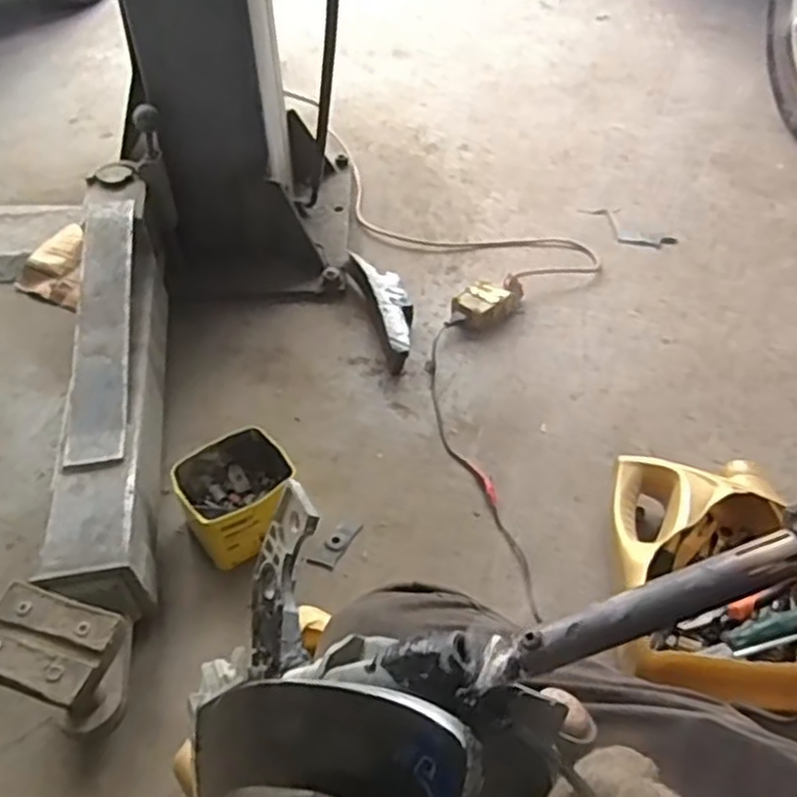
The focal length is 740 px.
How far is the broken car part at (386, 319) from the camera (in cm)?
122.7
